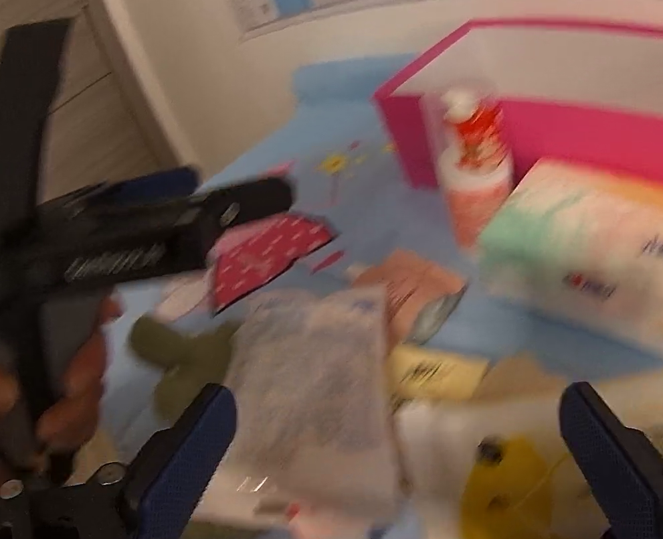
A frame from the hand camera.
<question>Report the depth value at the point at (285,12).
(A) 34 cm
(B) 62 cm</question>
<answer>B</answer>
<question>Report the depth value at the point at (552,171).
(A) 81 cm
(B) 20 cm
(C) 10 cm
(D) 41 cm</question>
<answer>B</answer>
<question>Report the depth value at the point at (497,49).
(A) 15 cm
(B) 35 cm
(C) 23 cm</question>
<answer>B</answer>
<question>Report the depth value at the point at (356,232).
(A) 15 cm
(B) 32 cm</question>
<answer>B</answer>
<question>Report the depth value at the point at (435,31).
(A) 44 cm
(B) 28 cm</question>
<answer>A</answer>
<question>Report the depth value at the point at (128,148).
(A) 80 cm
(B) 210 cm
(C) 129 cm</question>
<answer>C</answer>
<question>Depth to the point at (554,316), please.
(A) 11 cm
(B) 19 cm
(C) 33 cm</question>
<answer>B</answer>
